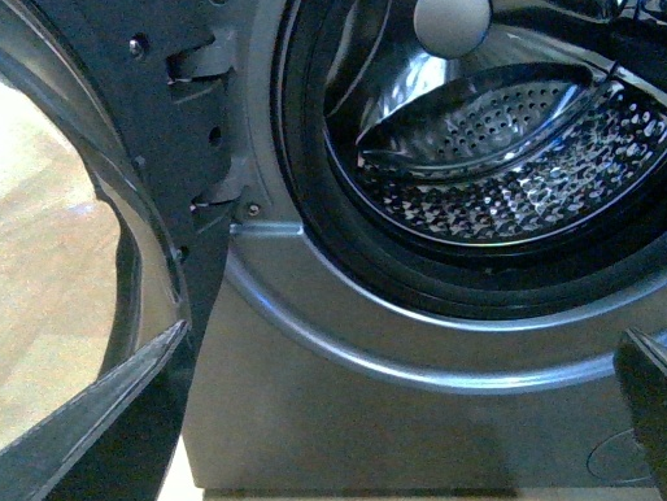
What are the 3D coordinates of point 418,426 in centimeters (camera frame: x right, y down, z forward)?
(9.1, 18.7, 54.8)

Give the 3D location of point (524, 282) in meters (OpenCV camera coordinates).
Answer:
(0.184, 0.030, 0.489)

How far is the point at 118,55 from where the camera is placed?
0.780ft

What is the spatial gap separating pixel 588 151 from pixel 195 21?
479mm

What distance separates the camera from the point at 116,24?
0.233 meters

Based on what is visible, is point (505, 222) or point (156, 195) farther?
point (505, 222)

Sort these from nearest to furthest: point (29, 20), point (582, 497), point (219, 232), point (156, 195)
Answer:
1. point (29, 20)
2. point (156, 195)
3. point (219, 232)
4. point (582, 497)

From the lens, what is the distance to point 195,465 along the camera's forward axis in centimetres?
60.6

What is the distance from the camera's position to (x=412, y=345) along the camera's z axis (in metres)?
0.488

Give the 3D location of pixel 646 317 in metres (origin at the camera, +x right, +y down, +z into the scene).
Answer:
(0.287, 0.061, 0.462)

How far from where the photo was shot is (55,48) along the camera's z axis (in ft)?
0.676

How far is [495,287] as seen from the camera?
48.6 cm

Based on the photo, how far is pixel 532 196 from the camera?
59.1 centimetres

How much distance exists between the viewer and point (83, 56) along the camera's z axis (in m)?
0.220

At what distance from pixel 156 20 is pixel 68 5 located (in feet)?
0.174

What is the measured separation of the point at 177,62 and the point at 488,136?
0.579 m

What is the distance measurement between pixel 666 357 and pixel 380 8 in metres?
0.739

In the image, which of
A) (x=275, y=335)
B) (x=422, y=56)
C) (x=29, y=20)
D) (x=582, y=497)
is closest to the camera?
(x=29, y=20)

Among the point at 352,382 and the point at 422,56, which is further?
the point at 422,56

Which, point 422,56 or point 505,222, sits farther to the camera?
point 422,56

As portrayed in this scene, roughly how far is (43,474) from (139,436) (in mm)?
18

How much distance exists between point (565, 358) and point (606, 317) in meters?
0.060

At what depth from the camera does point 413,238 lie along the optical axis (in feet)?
1.716
